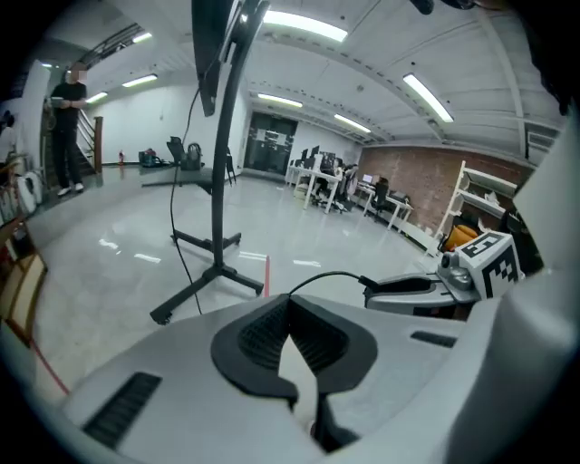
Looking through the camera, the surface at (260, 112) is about four hundred thirty-three centimetres away.
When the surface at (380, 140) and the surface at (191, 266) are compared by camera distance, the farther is the surface at (380, 140).
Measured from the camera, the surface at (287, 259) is one hundred fifteen centimetres away.
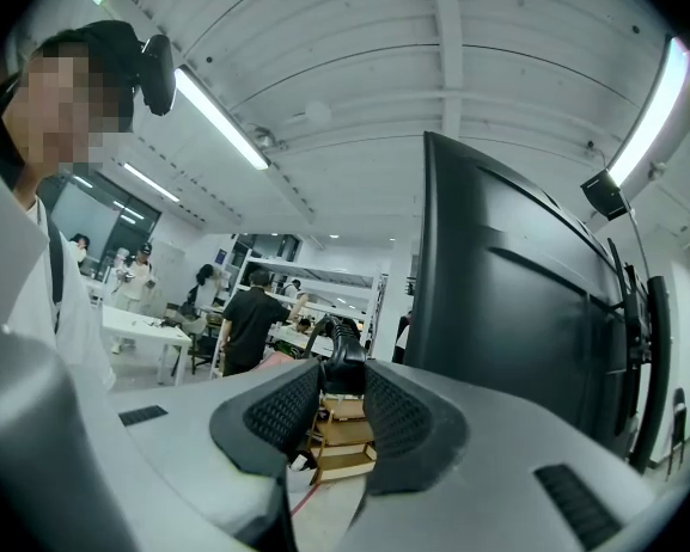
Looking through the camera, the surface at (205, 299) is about four hundred nine centimetres away.
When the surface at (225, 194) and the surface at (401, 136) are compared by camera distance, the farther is the surface at (225, 194).
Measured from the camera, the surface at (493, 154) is one hundred ten centimetres away.
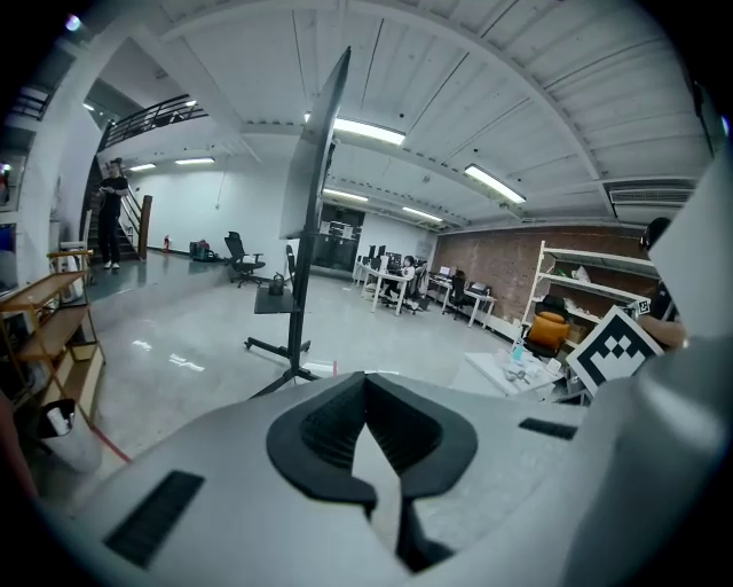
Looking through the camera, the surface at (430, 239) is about six hundred twenty-one centimetres away.
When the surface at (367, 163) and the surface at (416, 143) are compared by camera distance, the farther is the surface at (367, 163).
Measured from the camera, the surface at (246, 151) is two hundred seventy-six centimetres away.
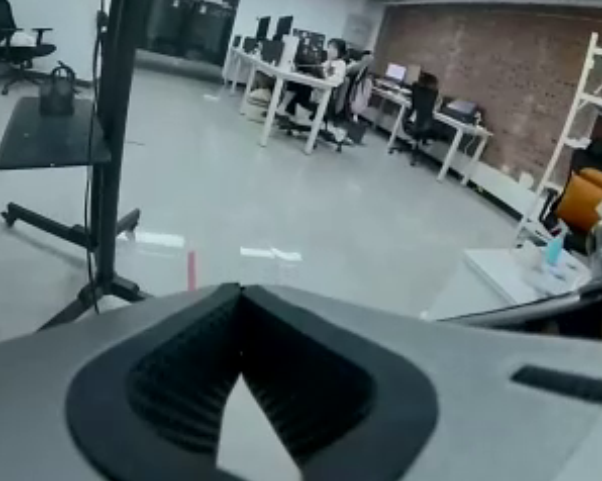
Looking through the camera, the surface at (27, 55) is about one hundred seventy-six centimetres away.
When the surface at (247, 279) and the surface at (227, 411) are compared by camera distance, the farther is the surface at (247, 279).
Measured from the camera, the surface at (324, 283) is one hundred forty-eight centimetres away.
